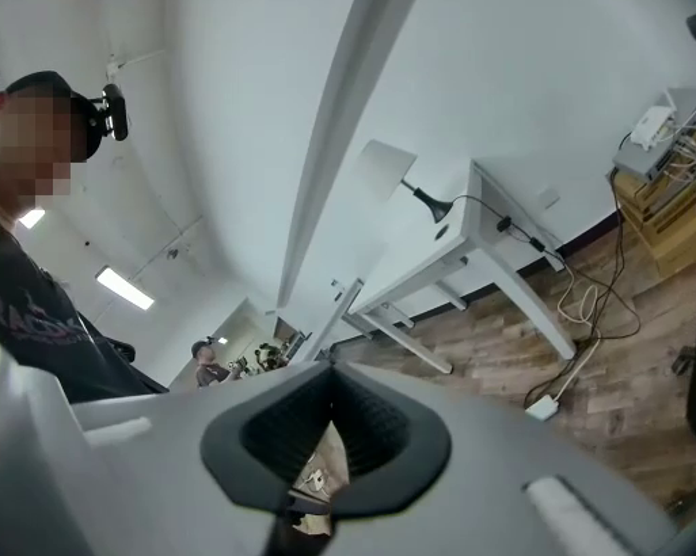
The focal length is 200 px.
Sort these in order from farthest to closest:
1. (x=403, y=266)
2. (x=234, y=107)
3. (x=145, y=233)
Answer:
(x=145, y=233) → (x=234, y=107) → (x=403, y=266)

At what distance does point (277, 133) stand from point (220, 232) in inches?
84.90

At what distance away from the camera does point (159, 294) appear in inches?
110.17

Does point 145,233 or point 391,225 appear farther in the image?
point 145,233

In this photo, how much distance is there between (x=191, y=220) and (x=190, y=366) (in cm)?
274.5

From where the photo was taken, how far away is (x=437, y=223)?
697mm

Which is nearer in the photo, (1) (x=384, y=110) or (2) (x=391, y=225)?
(1) (x=384, y=110)

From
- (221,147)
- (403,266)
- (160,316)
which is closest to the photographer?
(403,266)

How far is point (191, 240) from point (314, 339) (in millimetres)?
2646

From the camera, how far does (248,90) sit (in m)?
0.807

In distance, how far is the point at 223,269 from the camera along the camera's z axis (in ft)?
12.633

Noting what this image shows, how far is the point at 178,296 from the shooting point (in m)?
3.296

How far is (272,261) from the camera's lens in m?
2.294

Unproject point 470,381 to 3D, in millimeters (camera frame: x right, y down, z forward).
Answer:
(669, 574, 986)

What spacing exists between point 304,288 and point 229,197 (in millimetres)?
1506

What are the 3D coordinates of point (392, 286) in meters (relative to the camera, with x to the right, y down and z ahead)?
(0.170, 0.034, 0.769)

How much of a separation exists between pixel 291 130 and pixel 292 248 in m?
1.279

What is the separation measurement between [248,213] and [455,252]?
1861mm

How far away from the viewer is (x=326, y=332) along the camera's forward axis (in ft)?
5.378

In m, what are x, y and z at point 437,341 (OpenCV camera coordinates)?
(0.686, 0.488, 1.491)

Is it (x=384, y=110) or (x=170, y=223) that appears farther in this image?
(x=170, y=223)

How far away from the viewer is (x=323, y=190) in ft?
4.388

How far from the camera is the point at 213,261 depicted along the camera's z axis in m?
3.593
